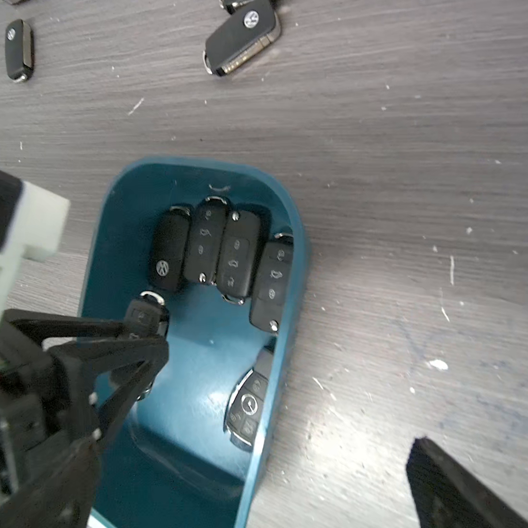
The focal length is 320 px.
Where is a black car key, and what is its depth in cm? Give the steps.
Position in the image: (249, 30)
Edge pixels: (205, 64), (275, 11)
Apparent span = sqrt((275 - 205)^2 + (64 - 11)^2) = 88 px
True span: about 6.8 cm
Depth = focal length * true span / apparent span = 320 * 6.8 / 88 = 24.7 cm
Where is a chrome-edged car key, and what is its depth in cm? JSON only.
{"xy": [249, 394], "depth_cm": 24.0}
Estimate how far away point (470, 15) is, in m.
0.208
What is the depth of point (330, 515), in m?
0.231
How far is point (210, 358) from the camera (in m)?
0.274
